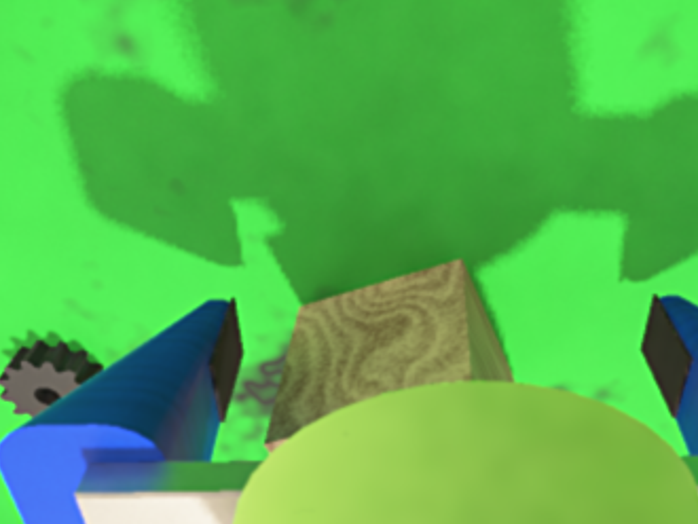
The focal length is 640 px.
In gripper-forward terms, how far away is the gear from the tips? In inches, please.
0.6 inches
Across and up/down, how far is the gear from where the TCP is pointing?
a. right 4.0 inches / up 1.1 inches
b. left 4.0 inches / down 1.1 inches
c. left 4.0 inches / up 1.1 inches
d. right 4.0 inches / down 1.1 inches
b
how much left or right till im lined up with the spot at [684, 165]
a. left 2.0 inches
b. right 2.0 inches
b
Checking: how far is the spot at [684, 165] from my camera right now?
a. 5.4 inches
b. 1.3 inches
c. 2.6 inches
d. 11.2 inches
a
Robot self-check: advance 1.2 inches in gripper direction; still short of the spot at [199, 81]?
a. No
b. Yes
a
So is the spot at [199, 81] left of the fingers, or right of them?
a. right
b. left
b
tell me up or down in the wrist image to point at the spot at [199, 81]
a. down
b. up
b
